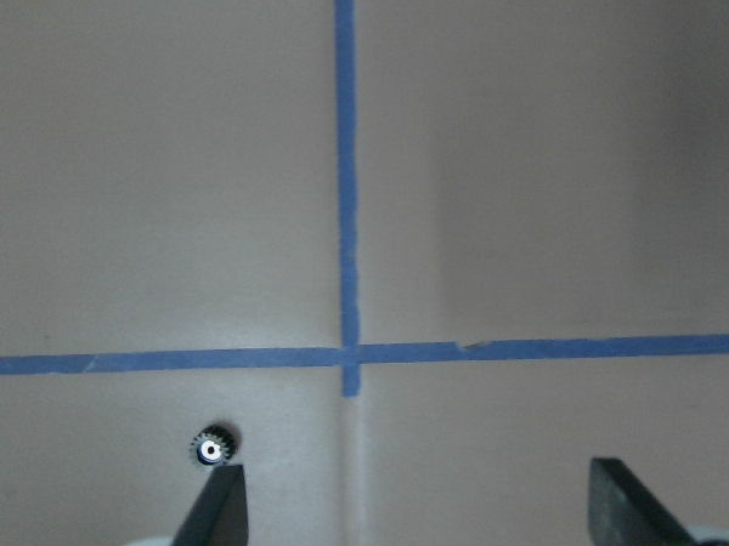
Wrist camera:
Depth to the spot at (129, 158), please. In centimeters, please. 29.5cm
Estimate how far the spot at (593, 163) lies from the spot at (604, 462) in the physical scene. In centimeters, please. 18.0cm
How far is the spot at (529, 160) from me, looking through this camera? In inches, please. 11.0in
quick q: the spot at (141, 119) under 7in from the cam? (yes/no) no
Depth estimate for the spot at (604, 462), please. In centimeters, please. 13.8cm
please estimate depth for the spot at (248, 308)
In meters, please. 0.296m
